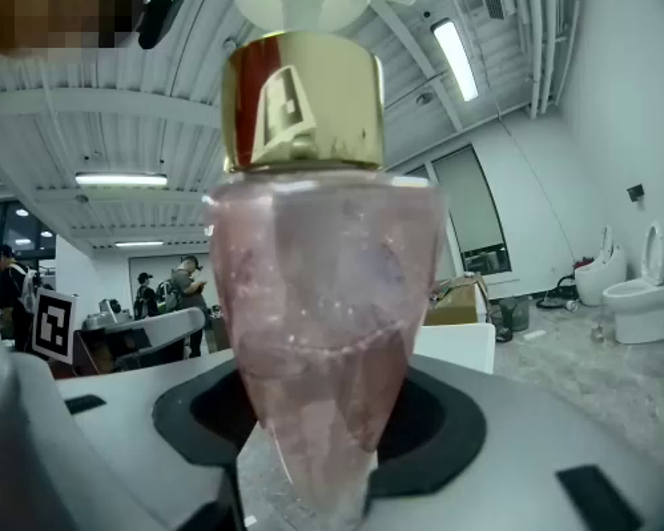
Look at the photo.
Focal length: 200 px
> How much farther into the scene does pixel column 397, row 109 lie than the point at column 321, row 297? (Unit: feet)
7.2 feet
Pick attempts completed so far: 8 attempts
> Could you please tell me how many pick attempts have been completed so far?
So far, 8 attempts have been completed.
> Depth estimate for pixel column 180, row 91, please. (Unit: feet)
4.0 feet
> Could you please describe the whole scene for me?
A pink, translucent, tapered object with a shiny gold cap is seen close up in front of the camera, above a pale grey surface with dark parts. Behind it is a large white room with a ribbed ceiling and bright strip lights, with a few people on the left. On the right, white toilets stand on a grey floor near a white wall.
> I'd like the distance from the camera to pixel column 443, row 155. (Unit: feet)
10.2 feet
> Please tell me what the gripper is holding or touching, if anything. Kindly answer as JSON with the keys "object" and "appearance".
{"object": "tapered object with a cap", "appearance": "pink and translucent with a shiny gold cap"}
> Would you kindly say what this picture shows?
The picture shows a close-up of a pink, translucent, tapered object with a gold cap, in a large white room with people and toilets in the background.
